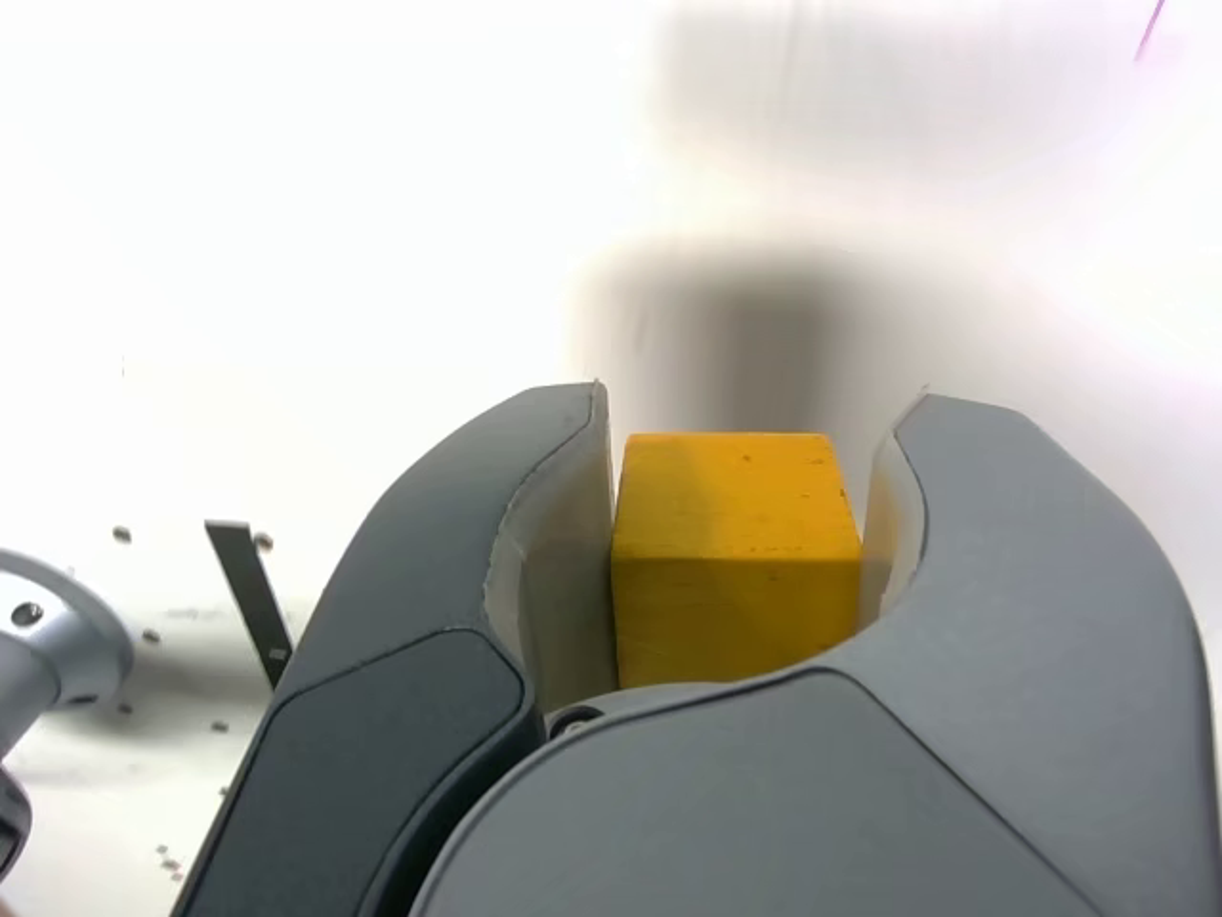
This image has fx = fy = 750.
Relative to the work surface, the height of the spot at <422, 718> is 19 cm.
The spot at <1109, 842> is 20 cm above the work surface.
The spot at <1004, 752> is 19 cm above the work surface.
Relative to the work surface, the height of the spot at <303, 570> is 0 cm.
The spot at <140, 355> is 0 cm above the work surface.
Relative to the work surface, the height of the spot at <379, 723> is 19 cm.
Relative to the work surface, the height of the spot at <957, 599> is 18 cm.
